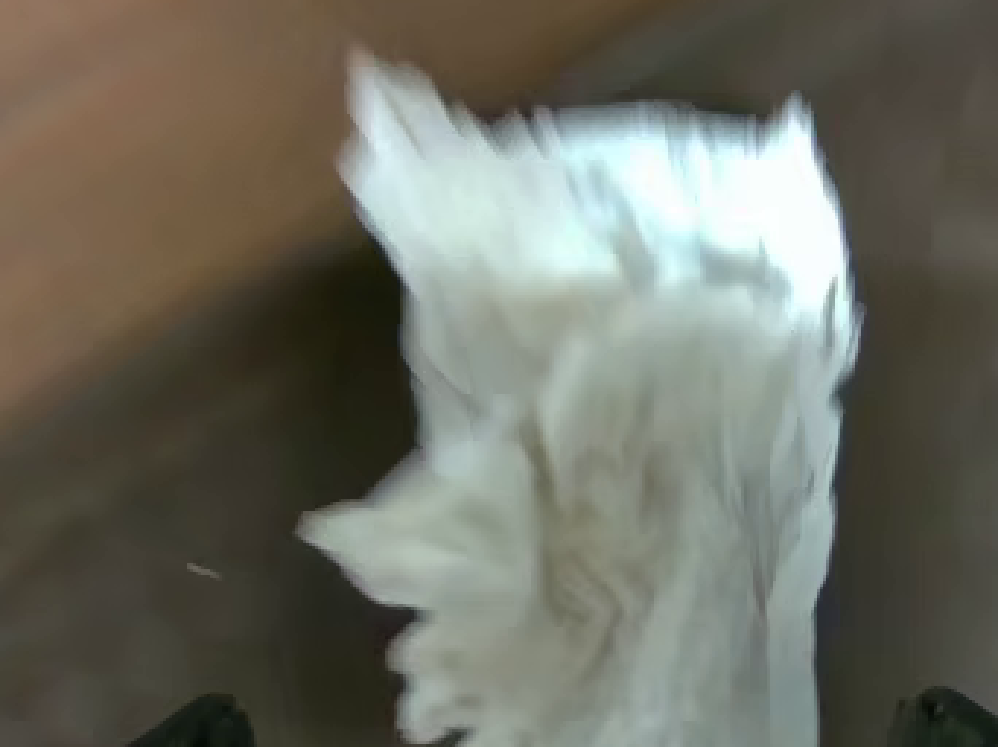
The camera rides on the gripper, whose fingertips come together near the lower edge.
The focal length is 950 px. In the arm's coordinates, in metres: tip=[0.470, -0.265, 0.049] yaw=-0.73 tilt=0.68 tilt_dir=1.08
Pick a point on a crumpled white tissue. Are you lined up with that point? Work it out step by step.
Crumpled white tissue: at (620, 512)
Where the gripper would land if lowered vertically: (604, 711)
Gap right in the image: about 0.002 m
Gap up in the image: about 0.026 m
Image right, in the arm's axes = (cos(yaw), sin(yaw)) = (cos(-0.73), sin(-0.73)) = (0.745, -0.667)
Image up, in the arm's axes = (-sin(yaw), cos(yaw)) = (0.667, 0.745)
Move = gap right * image right + gap up * image up = 0.002 * (0.745, -0.667) + 0.026 * (0.667, 0.745) = (0.019, 0.018) m
New position = tip + move = (0.470, -0.265) + (0.019, 0.018) = (0.489, -0.247) m
Length of the move = sqrt(0.019^2 + 0.018^2) = 0.026 m
Lined up (within 0.02 m)? 0.026 >= 0.02, so no
